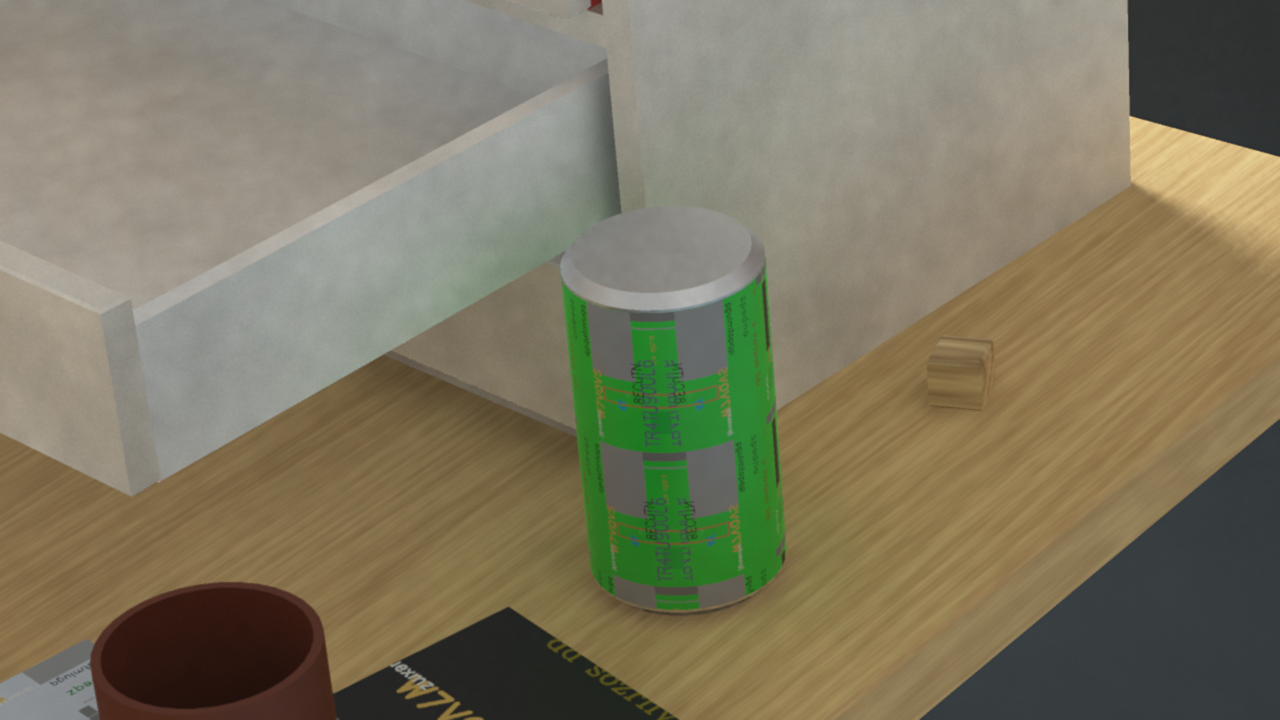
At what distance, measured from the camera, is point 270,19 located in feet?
4.915

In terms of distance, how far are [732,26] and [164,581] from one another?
26.9cm

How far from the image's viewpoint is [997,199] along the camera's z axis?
4.816 feet

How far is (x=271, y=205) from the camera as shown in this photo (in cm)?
136.5

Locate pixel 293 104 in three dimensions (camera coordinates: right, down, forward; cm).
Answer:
(-12.6, -9.3, 143.3)

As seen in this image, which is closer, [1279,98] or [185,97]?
[185,97]

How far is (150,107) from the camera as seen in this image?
144.0cm

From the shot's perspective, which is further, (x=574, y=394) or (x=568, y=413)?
(x=568, y=413)

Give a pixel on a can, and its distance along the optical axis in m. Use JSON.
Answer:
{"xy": [675, 408], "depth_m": 1.253}

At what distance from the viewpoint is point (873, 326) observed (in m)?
1.434

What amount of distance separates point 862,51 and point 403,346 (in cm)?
20.0

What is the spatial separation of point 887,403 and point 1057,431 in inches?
2.52

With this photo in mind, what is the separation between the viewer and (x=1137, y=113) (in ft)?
6.638

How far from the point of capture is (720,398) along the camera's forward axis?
125.5cm

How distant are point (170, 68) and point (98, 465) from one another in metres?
0.291

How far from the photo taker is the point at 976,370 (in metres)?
1.385

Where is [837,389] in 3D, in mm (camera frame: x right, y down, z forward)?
(71, 11, 1415)

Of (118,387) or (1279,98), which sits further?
(1279,98)
